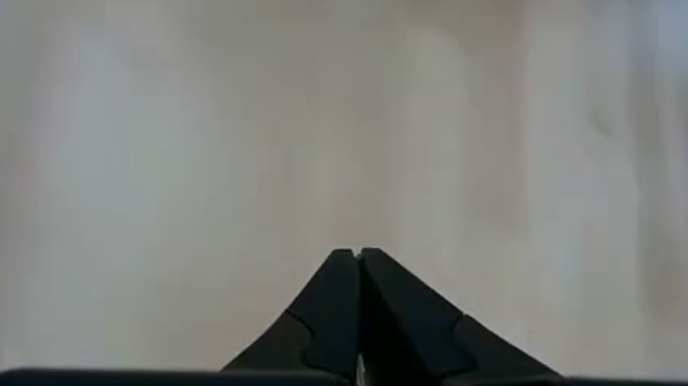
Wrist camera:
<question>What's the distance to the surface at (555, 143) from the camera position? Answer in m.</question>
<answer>That's 0.355 m.</answer>
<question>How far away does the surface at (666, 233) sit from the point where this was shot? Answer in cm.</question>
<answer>It's 37.6 cm away.</answer>
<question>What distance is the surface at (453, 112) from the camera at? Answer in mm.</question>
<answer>About 329 mm from the camera.</answer>
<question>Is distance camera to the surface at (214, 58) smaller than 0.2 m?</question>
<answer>No</answer>
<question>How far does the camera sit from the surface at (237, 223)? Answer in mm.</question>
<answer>About 264 mm from the camera.</answer>
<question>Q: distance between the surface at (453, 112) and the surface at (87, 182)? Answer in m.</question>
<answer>It comes to 0.219 m.</answer>
